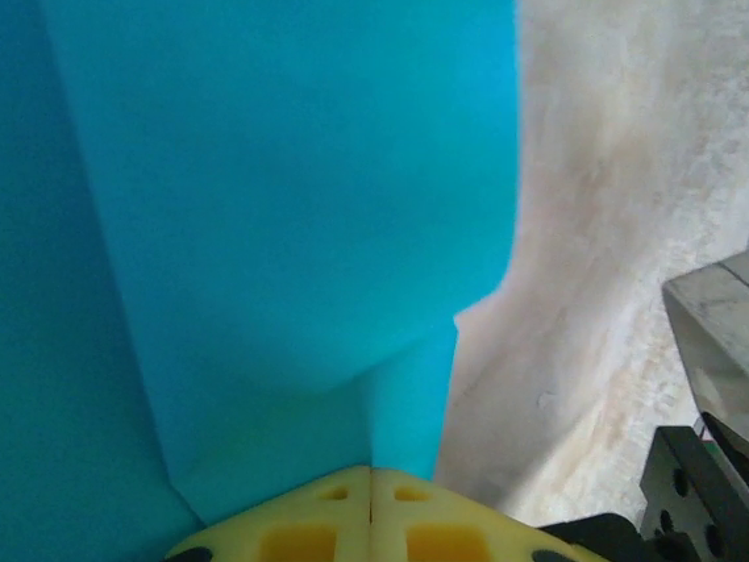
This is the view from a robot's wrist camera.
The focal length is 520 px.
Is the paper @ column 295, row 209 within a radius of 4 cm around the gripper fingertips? nope
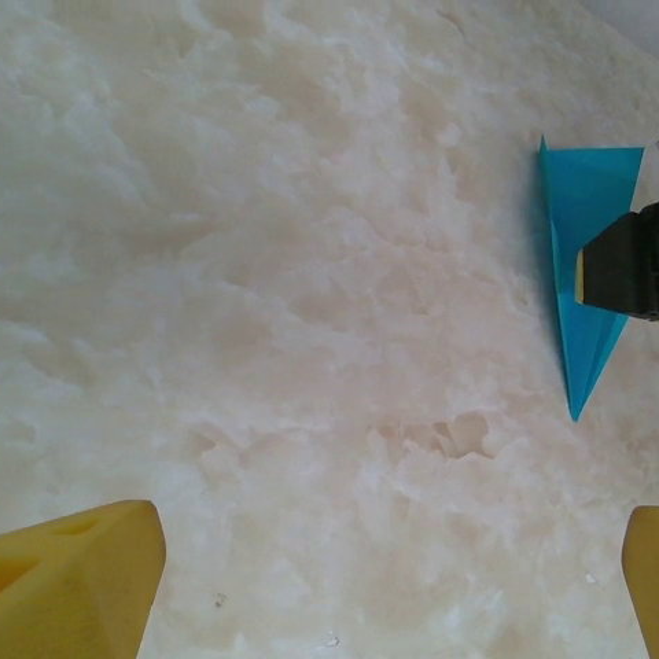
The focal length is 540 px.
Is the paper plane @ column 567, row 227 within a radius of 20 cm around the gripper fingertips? nope
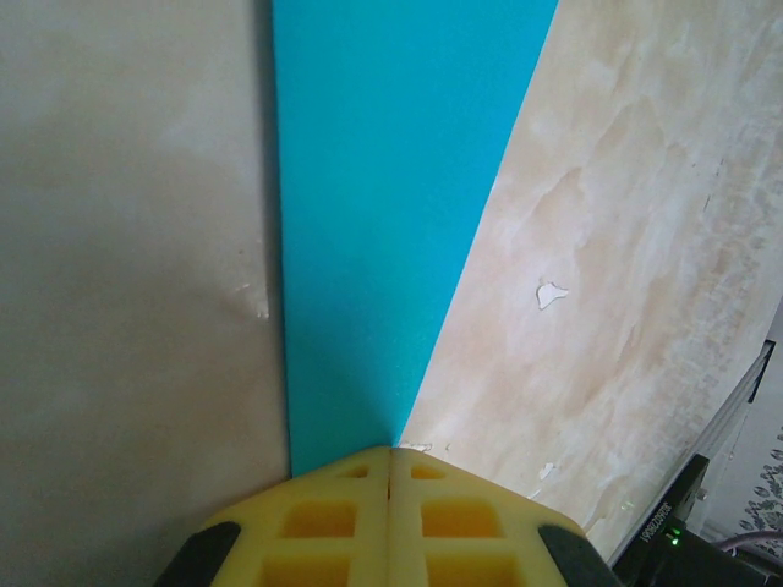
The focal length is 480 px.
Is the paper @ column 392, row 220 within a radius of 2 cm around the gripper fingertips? nope
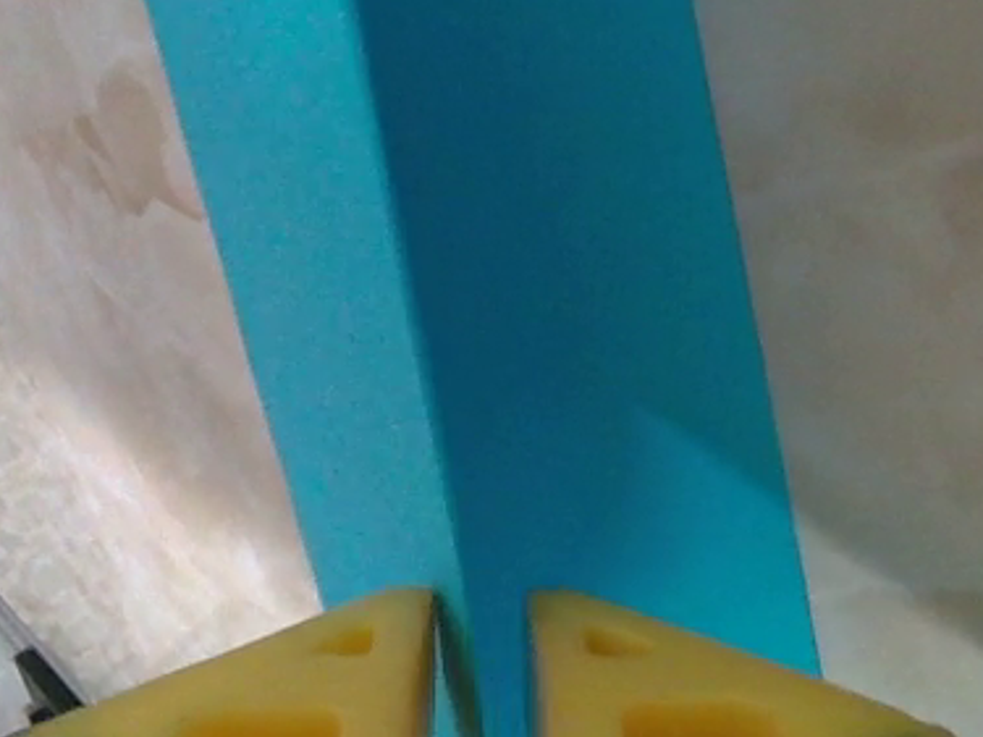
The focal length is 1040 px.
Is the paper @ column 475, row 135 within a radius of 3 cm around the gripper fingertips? nope
